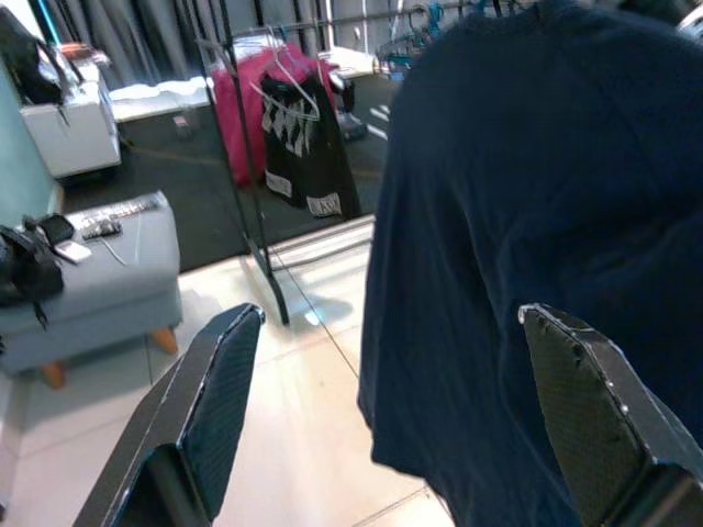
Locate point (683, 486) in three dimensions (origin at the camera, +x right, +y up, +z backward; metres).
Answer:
(0.046, -0.032, -0.063)

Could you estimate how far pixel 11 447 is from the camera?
1046mm

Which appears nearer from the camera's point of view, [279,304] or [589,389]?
[589,389]

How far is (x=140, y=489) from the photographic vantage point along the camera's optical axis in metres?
0.07

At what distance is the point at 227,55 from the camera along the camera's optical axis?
1.13m

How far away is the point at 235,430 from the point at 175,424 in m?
0.02

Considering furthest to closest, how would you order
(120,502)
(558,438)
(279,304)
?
(279,304), (558,438), (120,502)

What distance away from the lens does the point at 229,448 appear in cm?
8.3

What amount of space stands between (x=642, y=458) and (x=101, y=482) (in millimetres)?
81

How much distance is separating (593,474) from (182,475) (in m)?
0.07

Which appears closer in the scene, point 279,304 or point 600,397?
point 600,397

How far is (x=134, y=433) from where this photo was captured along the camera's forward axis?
70mm

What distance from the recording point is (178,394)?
0.07 m

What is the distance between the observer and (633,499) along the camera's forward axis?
67 millimetres

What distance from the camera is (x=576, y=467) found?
8.2cm

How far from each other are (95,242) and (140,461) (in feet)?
4.39

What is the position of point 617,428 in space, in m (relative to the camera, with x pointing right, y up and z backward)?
(0.042, -0.027, -0.072)
